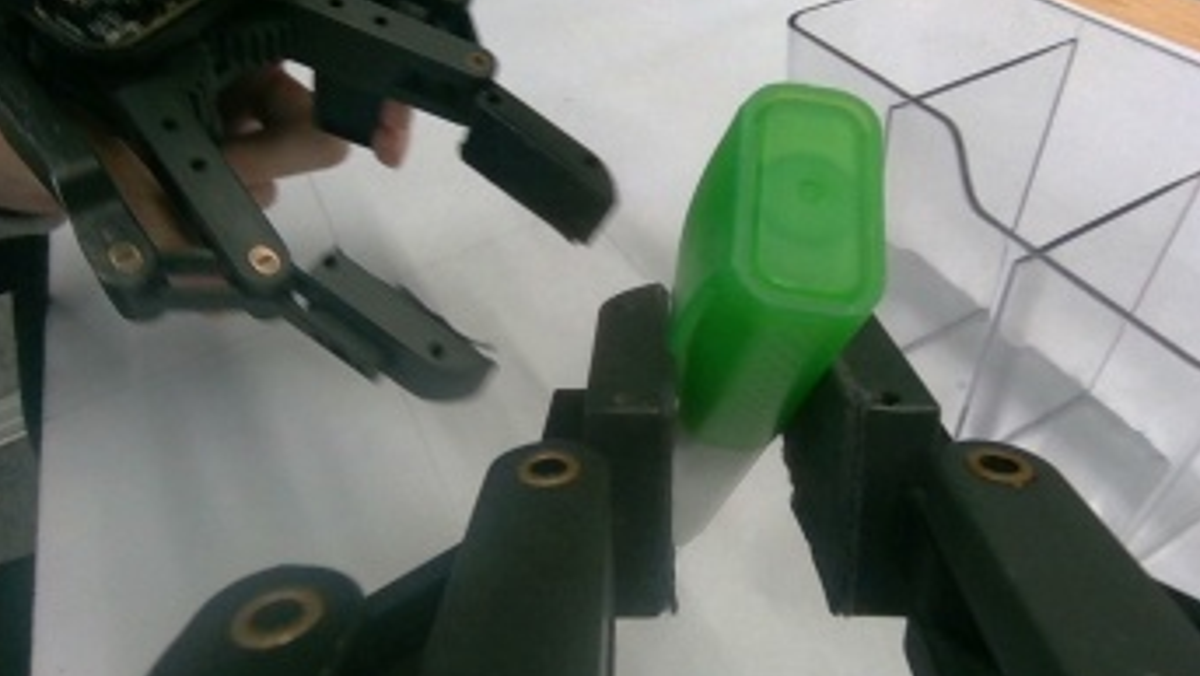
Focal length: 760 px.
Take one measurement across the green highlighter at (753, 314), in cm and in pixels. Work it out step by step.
True size ≈ 2.0 cm
Edge pixels: (676, 305), (860, 328)
Apparent size = √((860 − 676)² + (328 − 305)²) = 185 px
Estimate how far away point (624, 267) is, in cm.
28.6
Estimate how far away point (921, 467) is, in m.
0.075
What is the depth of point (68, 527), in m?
0.221
